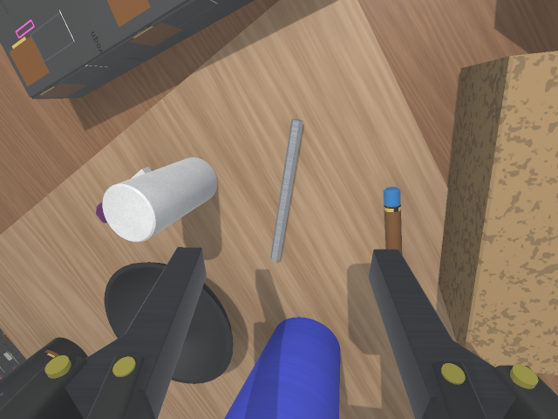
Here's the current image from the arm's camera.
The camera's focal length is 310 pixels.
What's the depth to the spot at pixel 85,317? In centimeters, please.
26.7
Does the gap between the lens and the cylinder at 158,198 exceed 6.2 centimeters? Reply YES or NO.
YES
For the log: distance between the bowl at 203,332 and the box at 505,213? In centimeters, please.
20.1
